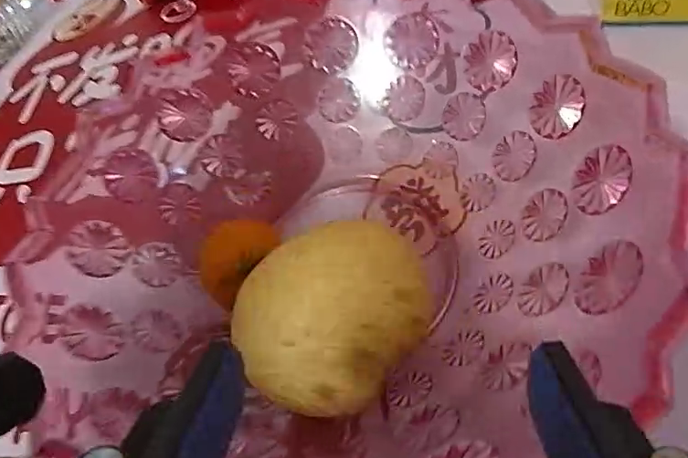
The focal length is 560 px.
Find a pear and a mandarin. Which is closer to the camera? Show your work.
Pear: pixel (333, 317), depth ≈ 18.0 cm
Mandarin: pixel (238, 258), depth ≈ 22.8 cm
Compare the depths: 18.0 < 22.8
Closer: pear
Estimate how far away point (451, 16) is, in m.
0.263
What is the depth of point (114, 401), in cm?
18.3
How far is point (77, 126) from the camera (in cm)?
36.3
